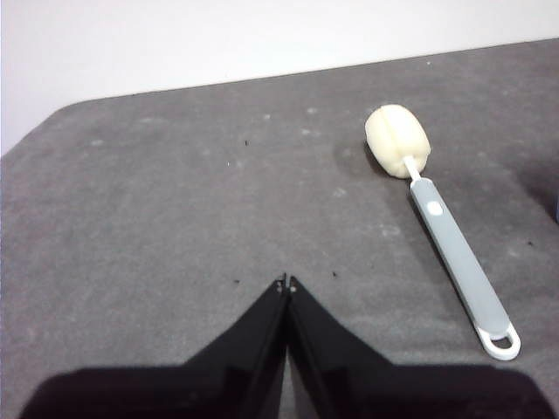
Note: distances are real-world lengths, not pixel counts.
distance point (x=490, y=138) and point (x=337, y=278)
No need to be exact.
27 cm
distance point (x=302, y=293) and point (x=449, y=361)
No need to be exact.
15 cm
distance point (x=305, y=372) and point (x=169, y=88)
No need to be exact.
69 cm
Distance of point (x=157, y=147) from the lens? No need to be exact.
51 cm
